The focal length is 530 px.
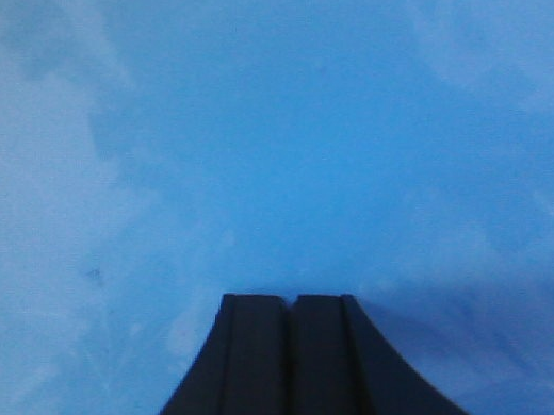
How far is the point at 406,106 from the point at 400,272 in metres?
0.038

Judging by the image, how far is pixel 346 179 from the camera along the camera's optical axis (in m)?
0.118

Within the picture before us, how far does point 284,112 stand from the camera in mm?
116

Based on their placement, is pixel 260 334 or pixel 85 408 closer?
pixel 260 334

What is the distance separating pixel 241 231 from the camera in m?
0.120

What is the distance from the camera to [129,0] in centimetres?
11.3

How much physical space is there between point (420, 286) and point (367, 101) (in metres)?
0.044

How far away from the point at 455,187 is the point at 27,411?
0.375 ft

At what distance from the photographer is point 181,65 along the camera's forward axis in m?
0.115

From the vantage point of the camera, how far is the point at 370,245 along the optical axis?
4.71 inches

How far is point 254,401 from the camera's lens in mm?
78

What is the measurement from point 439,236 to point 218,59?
63 millimetres

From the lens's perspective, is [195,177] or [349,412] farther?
[195,177]

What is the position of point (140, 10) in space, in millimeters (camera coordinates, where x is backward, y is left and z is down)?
(-114, 30, -43)

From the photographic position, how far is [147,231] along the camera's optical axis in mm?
122

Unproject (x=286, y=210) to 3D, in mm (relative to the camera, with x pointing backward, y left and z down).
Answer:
(-119, -2, 1)

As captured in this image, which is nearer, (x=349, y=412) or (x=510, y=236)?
(x=349, y=412)

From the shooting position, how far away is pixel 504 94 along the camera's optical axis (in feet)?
0.367

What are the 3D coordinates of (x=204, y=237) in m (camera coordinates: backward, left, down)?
(-0.121, 0.017, 0.007)

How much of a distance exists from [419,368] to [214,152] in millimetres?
69

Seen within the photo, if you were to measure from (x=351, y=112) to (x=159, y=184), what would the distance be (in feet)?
0.151
